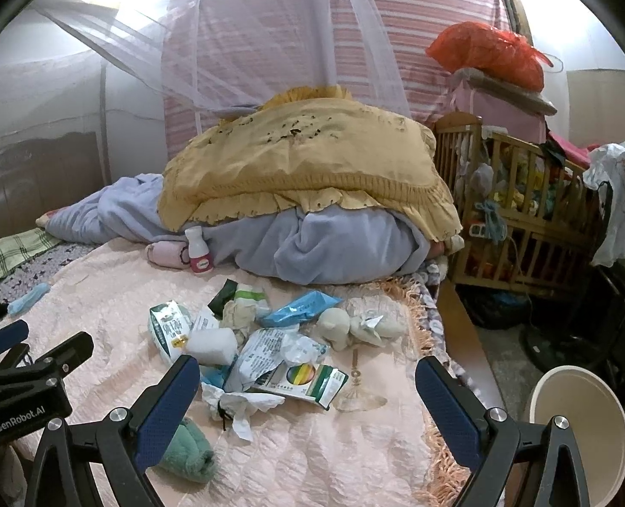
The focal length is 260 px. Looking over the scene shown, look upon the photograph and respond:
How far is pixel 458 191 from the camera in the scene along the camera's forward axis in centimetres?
92.3

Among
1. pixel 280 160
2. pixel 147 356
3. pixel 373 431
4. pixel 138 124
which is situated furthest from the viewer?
pixel 138 124

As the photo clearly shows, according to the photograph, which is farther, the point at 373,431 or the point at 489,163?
the point at 489,163

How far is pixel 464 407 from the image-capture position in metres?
0.06

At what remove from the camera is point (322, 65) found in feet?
1.66

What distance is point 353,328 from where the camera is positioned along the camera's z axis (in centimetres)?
32.6

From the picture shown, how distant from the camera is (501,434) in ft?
0.15

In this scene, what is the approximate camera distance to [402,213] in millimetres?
431

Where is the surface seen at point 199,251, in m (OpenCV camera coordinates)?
(-0.254, -0.009, 0.556)

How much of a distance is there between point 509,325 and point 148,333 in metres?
1.33

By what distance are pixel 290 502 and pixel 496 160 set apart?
1061 millimetres

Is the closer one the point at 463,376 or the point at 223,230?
the point at 463,376

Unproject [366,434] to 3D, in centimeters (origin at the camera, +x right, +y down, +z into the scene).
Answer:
(5.5, 17.6, 21.0)

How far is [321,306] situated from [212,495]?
291 millimetres

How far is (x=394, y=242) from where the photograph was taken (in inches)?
16.89

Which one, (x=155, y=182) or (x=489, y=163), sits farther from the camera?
(x=155, y=182)

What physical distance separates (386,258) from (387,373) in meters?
0.20

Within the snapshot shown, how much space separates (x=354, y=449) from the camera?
7.66 inches

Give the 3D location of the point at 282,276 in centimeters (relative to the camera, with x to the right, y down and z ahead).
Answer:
(-5.2, 4.0, 45.2)

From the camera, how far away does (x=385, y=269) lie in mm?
435

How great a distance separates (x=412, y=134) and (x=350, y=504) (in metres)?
0.63

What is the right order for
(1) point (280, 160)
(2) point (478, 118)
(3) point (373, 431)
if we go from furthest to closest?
(2) point (478, 118), (1) point (280, 160), (3) point (373, 431)

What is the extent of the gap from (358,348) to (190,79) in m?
0.73
